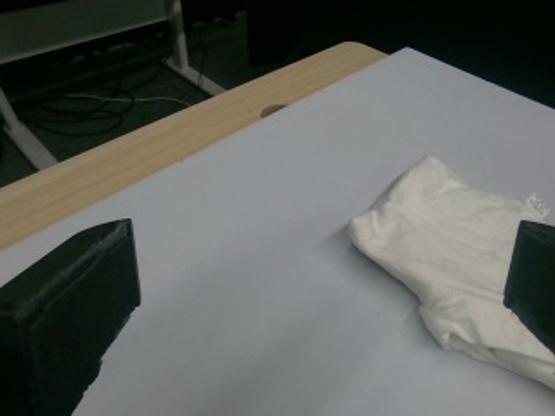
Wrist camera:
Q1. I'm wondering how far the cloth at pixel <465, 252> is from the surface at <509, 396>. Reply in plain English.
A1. Just about 3.9 in.

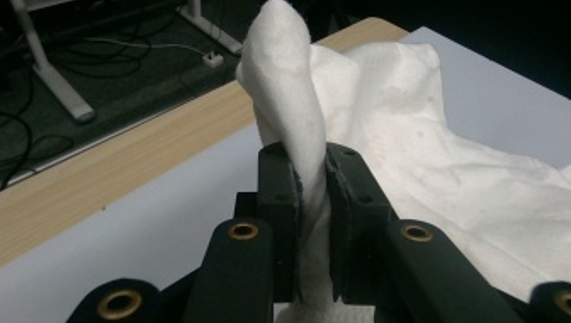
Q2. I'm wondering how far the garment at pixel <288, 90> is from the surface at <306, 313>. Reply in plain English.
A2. Just about 2.2 in.

